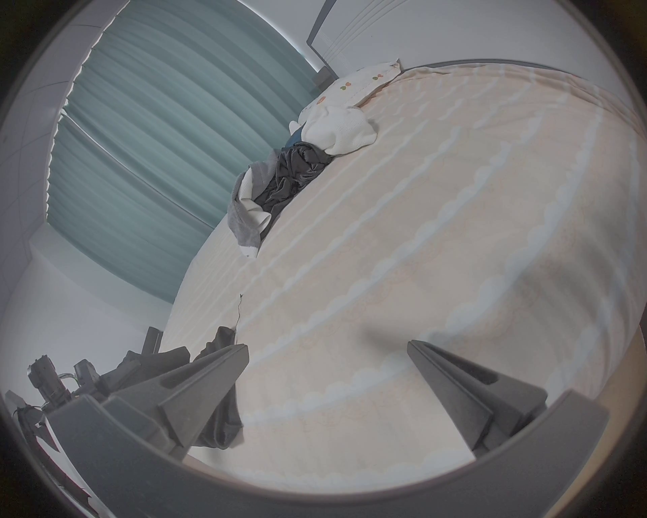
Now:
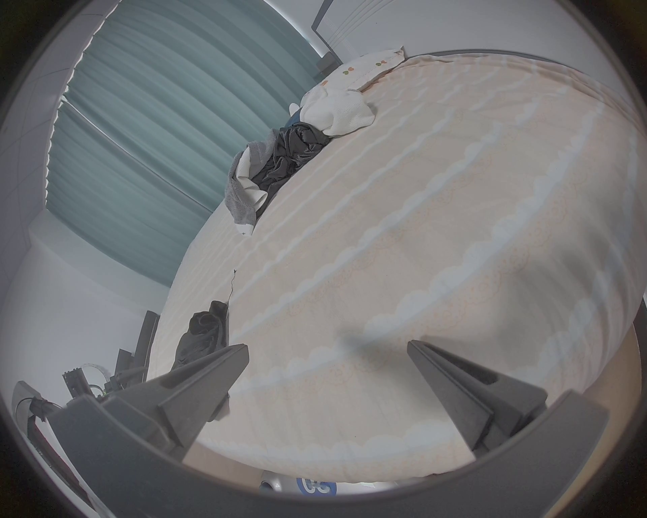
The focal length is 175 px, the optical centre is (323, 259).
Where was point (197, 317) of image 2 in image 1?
[208, 348]
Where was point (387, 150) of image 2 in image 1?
[393, 172]
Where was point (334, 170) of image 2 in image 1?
[339, 192]
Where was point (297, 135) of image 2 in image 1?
[299, 155]
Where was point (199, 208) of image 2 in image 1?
[200, 224]
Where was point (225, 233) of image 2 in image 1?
[228, 253]
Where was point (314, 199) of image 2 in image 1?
[320, 224]
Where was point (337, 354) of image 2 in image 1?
[355, 389]
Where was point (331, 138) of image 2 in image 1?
[333, 157]
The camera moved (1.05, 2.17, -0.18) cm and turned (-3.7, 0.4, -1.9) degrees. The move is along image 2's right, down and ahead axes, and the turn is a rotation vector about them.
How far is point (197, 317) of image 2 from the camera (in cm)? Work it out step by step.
Match in image 1: (208, 348)
Lens distortion: too large to triangulate
Depth by eye ≈ 25.6 cm
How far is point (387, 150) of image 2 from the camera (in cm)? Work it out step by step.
Match in image 1: (393, 172)
Lens distortion: too large to triangulate
Depth by eye ≈ 21.2 cm
